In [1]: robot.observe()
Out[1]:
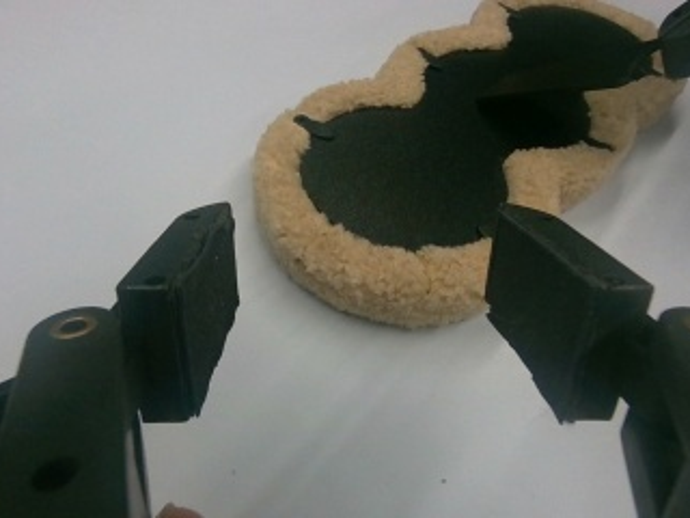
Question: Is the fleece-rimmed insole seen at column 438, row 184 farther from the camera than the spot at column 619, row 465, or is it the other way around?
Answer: I'd go with the fleece-rimmed insole seen at column 438, row 184.

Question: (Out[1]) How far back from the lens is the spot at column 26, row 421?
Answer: The camera is 5.6 centimeters from the spot at column 26, row 421.

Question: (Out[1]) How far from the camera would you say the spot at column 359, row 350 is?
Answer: It's about 17.7 centimeters away.

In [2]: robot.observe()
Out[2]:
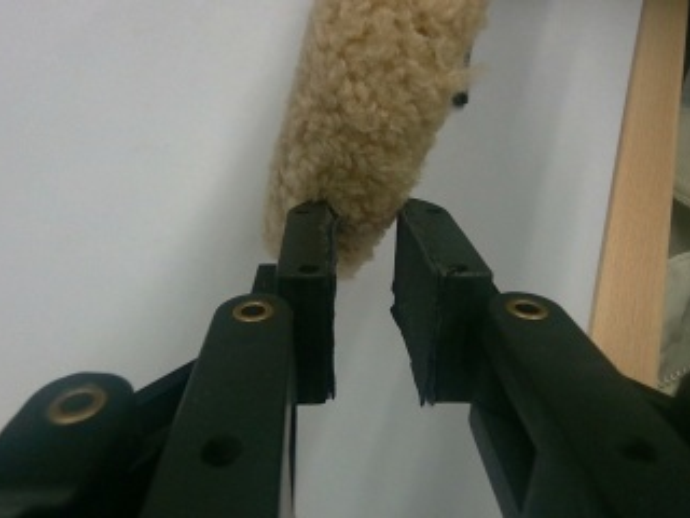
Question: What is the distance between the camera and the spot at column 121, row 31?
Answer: Estimated at 23.7 centimeters.

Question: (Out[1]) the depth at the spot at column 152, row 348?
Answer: I'd say 7.6 centimeters.

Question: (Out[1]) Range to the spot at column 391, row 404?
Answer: That's 16.6 centimeters.

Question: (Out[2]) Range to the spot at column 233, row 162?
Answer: Roughly 19.5 centimeters from the viewpoint.

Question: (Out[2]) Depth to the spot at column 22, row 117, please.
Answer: 20.1 centimeters or so.

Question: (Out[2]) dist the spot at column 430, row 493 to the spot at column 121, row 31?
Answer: About 25.4 centimeters apart.

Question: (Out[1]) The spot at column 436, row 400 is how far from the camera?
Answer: Looks like 16.9 centimeters.

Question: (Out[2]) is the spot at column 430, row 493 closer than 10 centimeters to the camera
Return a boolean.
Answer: False

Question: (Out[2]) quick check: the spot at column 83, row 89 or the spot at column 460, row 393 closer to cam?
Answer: The spot at column 460, row 393 sits closer.

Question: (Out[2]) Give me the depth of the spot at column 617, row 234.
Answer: Close to 19.2 centimeters.

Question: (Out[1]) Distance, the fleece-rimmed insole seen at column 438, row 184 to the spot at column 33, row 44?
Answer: That's roughly 26.3 centimeters.

